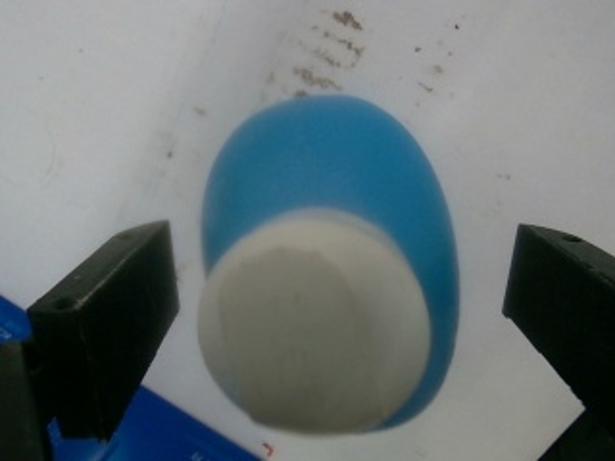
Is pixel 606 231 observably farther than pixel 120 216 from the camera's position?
No

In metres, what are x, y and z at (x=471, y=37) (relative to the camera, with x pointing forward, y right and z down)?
(0.213, 0.084, -0.099)

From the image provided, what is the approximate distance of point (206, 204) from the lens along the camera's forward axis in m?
0.245

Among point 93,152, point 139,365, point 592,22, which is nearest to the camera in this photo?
point 139,365

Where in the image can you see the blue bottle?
[335, 193]

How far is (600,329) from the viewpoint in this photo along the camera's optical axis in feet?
0.242

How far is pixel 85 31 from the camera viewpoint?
0.775ft

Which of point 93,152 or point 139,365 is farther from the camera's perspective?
point 93,152

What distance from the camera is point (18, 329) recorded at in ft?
0.867

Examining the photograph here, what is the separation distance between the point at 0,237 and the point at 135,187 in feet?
0.349

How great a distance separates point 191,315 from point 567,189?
0.231 metres

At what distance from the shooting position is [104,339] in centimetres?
7.2

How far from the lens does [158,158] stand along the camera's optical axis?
24.7 cm

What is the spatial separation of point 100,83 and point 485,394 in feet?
0.972

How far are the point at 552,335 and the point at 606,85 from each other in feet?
0.602

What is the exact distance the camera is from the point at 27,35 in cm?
24.1

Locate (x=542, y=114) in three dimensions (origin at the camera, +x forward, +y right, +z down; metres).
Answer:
(0.216, 0.121, -0.060)

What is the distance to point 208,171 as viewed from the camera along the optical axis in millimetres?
245
